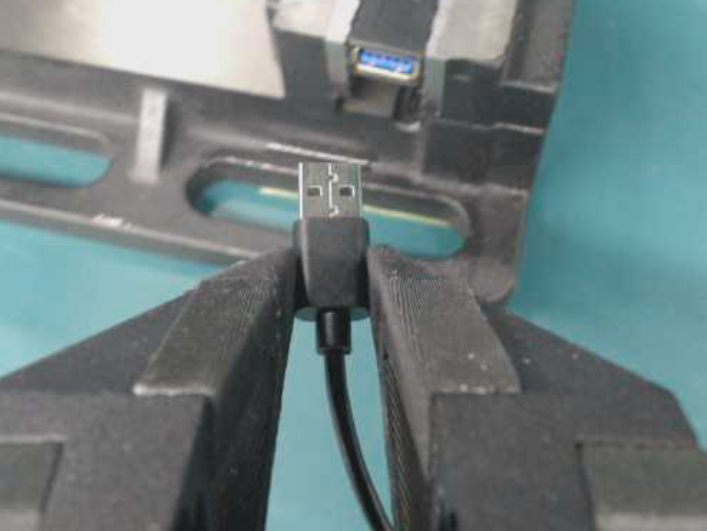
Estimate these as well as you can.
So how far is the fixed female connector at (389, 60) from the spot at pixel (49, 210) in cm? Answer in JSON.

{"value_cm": 9.9}

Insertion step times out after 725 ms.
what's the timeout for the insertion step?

725 ms

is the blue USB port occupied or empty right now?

It's empty, with nothing plugged into it.

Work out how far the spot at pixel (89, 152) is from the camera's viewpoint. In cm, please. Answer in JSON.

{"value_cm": 26.5}

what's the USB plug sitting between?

the two gripper fingers

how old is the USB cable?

can't tell from the photo

